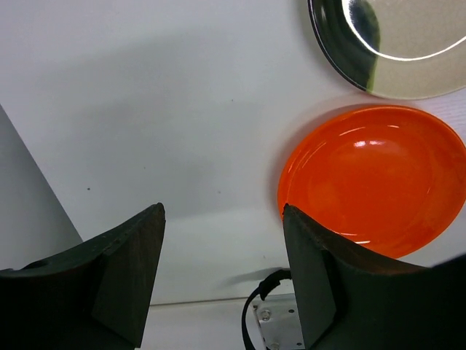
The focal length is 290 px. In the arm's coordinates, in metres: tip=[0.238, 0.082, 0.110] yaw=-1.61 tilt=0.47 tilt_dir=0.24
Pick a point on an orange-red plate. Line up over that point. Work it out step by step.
Orange-red plate: at (377, 174)
Where the gripper would land: (244, 146)
Error right in the picture ~ 0.114 m
Error up in the picture ~ -0.022 m
Picture right, in the arm's axes = (cos(yaw), sin(yaw)) = (cos(-1.61), sin(-1.61)) = (-0.039, -0.999)
Picture up, in the arm's axes = (-sin(yaw), cos(yaw)) = (0.999, -0.039)
Move = error right * picture right + error up * picture up = 0.114 * (-0.039, -0.999) + (-0.022) * (0.999, -0.039) = (-0.026, -0.113) m
Target = tip + move = (0.238, 0.082) + (-0.026, -0.113) = (0.212, -0.031) m
Length of the move = sqrt((-0.026)**2 + (-0.113)**2) = 0.116 m
Lined up before the move (within 0.02 m)? 0.116 >= 0.02, so no
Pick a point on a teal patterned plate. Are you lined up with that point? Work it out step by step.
Teal patterned plate: at (397, 49)
Where the gripper would land: (244, 146)
Error right in the picture ~ 0.107 m
Error up in the picture ~ 0.076 m
Picture right, in the arm's axes = (cos(yaw), sin(yaw)) = (cos(-1.61), sin(-1.61)) = (-0.039, -0.999)
Picture up, in the arm's axes = (-sin(yaw), cos(yaw)) = (0.999, -0.039)
Move = error right * picture right + error up * picture up = 0.107 * (-0.039, -0.999) + 0.076 * (0.999, -0.039) = (0.072, -0.110) m
Target = tip + move = (0.238, 0.082) + (0.072, -0.110) = (0.310, -0.028) m
Length of the move = sqrt(0.072**2 + (-0.110)**2) = 0.131 m
Lined up (within 0.02 m)? 0.131 >= 0.02, so no
